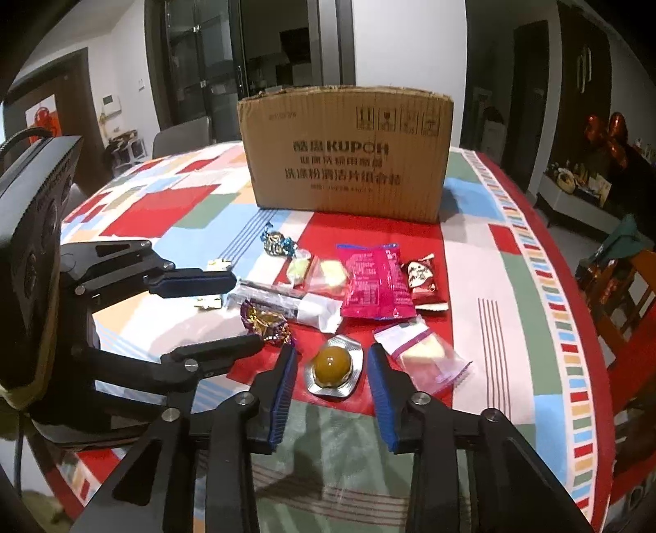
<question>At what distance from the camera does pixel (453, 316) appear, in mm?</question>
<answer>About 188 millimetres from the camera.</answer>
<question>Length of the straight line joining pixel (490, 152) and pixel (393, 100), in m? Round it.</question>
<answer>3.50 metres</answer>
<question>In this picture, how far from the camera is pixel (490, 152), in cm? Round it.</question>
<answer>That's 256 centimetres.</answer>
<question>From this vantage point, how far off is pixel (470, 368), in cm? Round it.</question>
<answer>Roughly 15 centimetres from the viewpoint.</answer>
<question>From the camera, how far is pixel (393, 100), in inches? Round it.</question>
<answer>7 inches.</answer>
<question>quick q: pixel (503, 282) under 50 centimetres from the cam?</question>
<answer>Yep.</answer>
